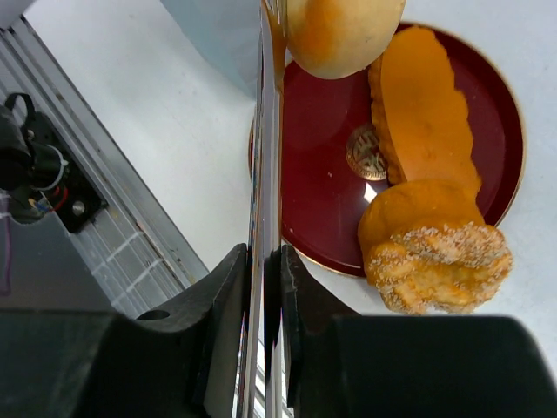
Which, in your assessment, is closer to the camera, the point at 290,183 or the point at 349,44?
the point at 349,44

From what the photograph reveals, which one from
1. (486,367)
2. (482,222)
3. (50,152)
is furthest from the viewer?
(50,152)

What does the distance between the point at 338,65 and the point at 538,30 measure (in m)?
0.378

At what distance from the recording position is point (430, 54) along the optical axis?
0.370 m

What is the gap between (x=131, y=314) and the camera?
0.461 m

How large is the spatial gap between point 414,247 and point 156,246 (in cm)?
34.7

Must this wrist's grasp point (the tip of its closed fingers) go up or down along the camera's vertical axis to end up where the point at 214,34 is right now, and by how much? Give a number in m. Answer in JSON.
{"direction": "up", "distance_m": 0.184}

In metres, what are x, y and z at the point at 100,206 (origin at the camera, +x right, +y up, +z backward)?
(-0.256, 0.011, -0.486)

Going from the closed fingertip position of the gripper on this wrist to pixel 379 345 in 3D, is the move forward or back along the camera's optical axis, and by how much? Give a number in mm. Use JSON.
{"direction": "back", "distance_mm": 118}

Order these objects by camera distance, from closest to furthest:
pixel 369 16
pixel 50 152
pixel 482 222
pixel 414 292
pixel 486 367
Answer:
pixel 486 367 < pixel 369 16 < pixel 482 222 < pixel 414 292 < pixel 50 152

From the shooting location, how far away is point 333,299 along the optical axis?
8.7 centimetres

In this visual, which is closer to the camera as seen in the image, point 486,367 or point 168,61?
point 486,367

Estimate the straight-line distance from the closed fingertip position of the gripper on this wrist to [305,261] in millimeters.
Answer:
273

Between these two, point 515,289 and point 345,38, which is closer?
point 345,38

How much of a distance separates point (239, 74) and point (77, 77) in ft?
0.998

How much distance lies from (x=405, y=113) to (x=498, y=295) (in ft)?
0.730

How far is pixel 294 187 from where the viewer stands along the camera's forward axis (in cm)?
42.4

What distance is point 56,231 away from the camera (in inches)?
19.69

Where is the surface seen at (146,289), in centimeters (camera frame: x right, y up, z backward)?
(-18.0, -10.3, -46.2)

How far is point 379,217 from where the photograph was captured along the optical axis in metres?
0.317

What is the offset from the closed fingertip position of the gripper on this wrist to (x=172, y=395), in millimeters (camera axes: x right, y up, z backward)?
(-10, -11, 98)

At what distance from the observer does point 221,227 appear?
445mm

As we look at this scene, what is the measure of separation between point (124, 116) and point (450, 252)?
46.2cm

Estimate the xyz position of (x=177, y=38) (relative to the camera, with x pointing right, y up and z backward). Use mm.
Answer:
(-146, 254, -491)

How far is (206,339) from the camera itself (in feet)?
0.198

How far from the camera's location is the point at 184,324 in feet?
0.194

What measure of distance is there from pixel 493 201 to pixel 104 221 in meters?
0.502
